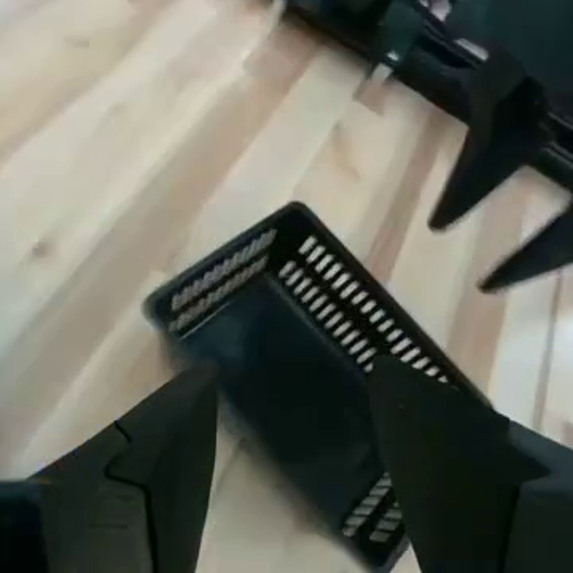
Would you say the black basket at (276, 309) is less than 40 cm from the gripper's fingertips?
Answer:
Yes.
